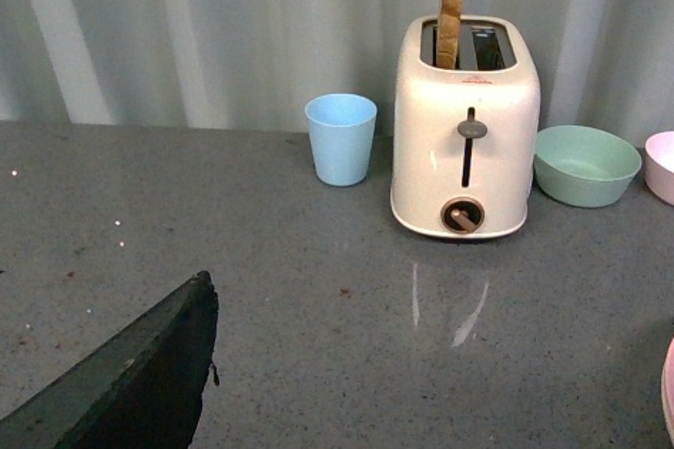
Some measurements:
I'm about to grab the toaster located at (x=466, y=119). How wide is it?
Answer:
About 12.5 centimeters across.
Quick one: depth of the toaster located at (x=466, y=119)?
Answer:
47.9 centimeters, roughly.
